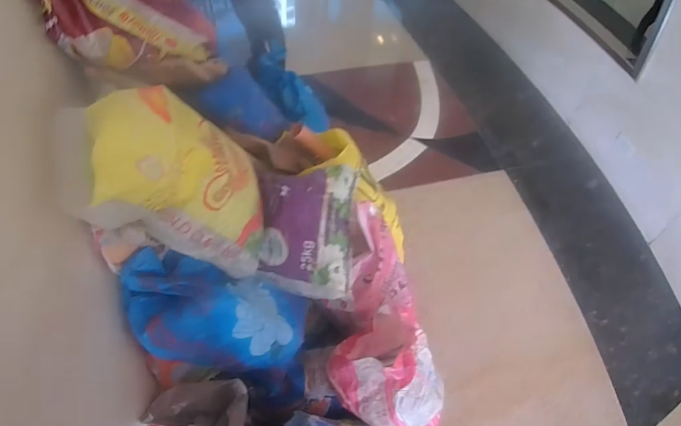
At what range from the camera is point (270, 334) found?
0.993 m

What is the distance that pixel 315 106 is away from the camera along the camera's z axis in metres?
1.724

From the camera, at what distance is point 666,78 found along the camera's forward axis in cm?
141.2

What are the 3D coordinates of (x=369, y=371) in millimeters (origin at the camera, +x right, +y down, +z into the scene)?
(68, 370, 931)

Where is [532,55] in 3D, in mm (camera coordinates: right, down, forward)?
(1123, -926, 2137)

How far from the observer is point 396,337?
1069 millimetres

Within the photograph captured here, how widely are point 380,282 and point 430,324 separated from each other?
44.6 centimetres

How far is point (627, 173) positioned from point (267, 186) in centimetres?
170.1

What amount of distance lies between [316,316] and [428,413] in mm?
470

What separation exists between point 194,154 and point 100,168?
18.8cm

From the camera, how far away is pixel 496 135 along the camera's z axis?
6.577 ft

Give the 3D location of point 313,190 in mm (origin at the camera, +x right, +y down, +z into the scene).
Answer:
(-66, -55, 1031)

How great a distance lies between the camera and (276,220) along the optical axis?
102.7 cm

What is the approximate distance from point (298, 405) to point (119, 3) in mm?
1089

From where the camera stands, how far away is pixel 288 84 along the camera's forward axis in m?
1.603

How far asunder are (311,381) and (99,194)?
788 millimetres

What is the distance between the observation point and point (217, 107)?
3.104 feet

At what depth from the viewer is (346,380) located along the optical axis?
1.021 meters
